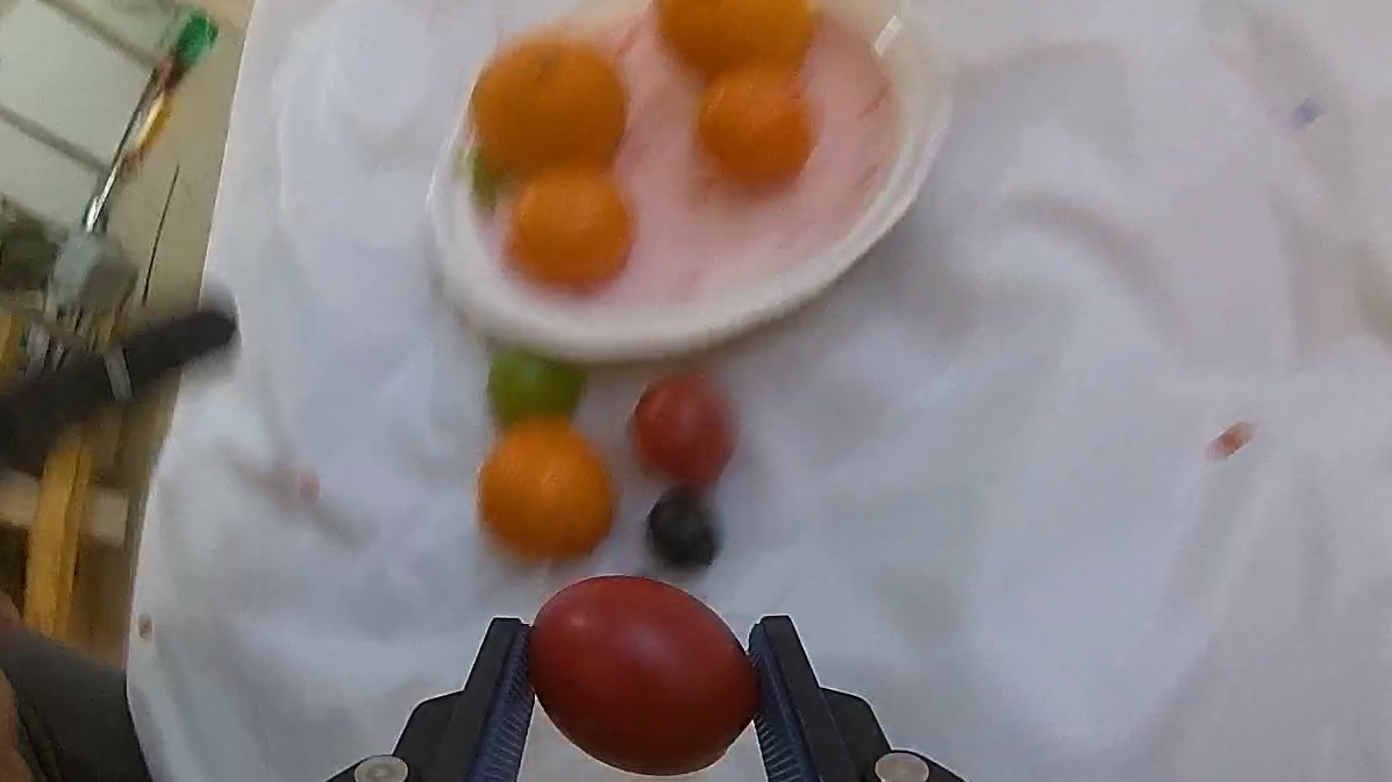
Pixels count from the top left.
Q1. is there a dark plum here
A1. yep

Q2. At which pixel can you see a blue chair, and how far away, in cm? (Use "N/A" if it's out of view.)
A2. N/A

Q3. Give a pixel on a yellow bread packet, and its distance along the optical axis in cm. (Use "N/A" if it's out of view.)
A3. N/A

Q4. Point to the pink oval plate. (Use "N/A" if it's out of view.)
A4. (855, 242)

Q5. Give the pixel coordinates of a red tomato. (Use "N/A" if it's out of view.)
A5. (644, 673)

